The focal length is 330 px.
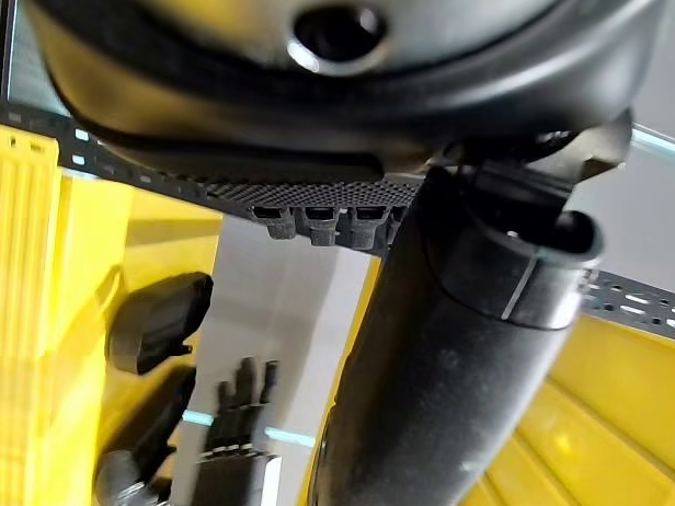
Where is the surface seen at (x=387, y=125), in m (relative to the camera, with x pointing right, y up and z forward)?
(0.007, 0.018, 0.049)

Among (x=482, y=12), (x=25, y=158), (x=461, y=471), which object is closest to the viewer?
(x=482, y=12)

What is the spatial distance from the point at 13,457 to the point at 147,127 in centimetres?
46.8

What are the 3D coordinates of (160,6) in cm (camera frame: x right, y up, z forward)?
(-2.2, 3.0, 4.3)

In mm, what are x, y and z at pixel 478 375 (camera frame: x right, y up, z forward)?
(24, -21, 56)

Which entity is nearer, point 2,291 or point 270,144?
point 270,144

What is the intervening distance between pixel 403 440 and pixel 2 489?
0.504m

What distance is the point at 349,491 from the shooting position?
8.1cm

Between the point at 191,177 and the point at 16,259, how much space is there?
0.350m

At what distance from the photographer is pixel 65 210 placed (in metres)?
0.313

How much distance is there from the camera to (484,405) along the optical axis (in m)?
0.057

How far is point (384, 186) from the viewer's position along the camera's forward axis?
0.083 meters

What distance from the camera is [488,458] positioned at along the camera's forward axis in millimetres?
64

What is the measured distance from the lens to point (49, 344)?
326 millimetres

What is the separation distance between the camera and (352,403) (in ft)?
0.242

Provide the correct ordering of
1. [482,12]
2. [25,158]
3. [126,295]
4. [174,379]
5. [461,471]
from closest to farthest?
[482,12] < [461,471] < [25,158] < [126,295] < [174,379]

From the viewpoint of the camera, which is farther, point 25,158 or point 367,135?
point 25,158

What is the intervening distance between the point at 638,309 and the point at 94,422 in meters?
0.664

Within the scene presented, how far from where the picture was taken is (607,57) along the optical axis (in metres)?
0.038

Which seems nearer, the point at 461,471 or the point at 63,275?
the point at 461,471

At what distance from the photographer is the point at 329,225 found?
0.120m

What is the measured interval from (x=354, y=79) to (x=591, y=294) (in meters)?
0.413

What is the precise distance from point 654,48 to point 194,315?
2.115ft
